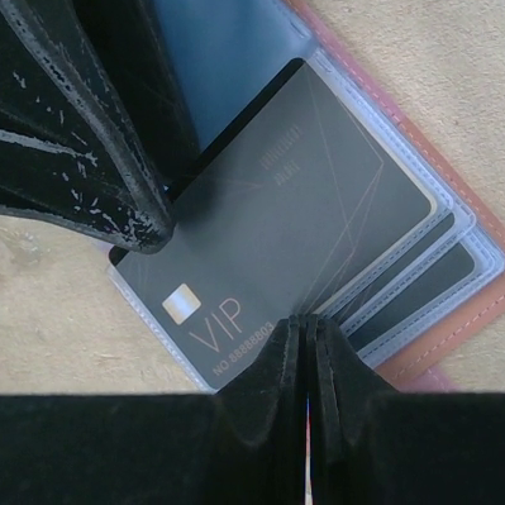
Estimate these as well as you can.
Tell me the width of the dark grey VIP card at (304, 201) in the real world. Report lengths in cm. -> I'd estimate 5.1 centimetres.
Next: overall length of the dark grey VIP card at (304, 201). Report lengths in cm. -> I make the dark grey VIP card at (304, 201) about 8.5 centimetres.
How far back from the lens is the dark grey VIP card at (304, 201) (cm)? -> Estimated at 15.4 centimetres.
